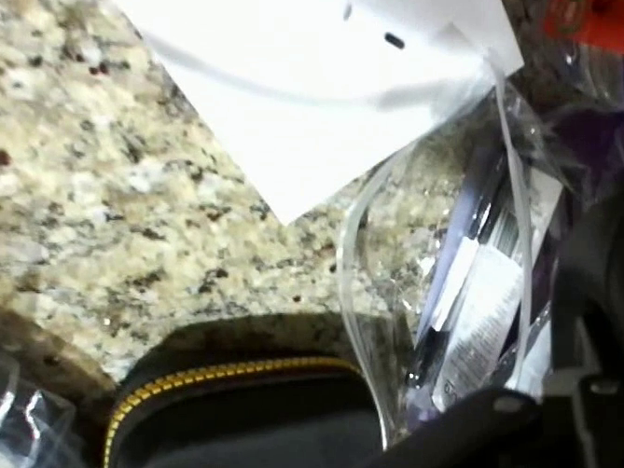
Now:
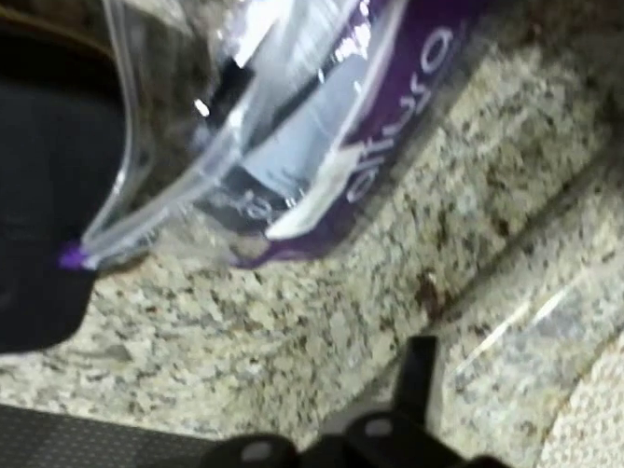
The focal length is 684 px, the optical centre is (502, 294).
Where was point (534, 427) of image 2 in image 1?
out of view
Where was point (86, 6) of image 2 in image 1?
[314, 326]
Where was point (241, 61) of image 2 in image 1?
[438, 327]
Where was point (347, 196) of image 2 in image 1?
hidden
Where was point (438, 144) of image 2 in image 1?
hidden
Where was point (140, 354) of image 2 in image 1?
out of view
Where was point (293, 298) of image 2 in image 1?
out of view
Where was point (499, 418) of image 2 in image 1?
out of view
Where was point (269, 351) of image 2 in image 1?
out of view
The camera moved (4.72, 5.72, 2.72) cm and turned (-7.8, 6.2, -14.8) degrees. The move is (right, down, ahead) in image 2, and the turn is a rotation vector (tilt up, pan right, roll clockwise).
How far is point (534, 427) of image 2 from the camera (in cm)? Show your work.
In image 1: out of view, so can't triangulate
Depth ≈ 38.9 cm
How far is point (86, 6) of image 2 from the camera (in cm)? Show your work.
In image 1: (314, 326)
Lens distortion: small
Corrected for the turn = (314, 326) rotated by (7.8, -6.2, 14.8) degrees = (241, 172)
Disparity in y = 172 − 6 = 166 px
Pixels from centre = 172 − 294 = -122 px
Depth = (focal length × move down − pixels from centre × move ahead) / disparity = (684 × 5.72 − (-122) × 2.72) / 166 = (3912.48 − (-331.84)) / 166 = 4244.32 / 166 = 25.6 cm
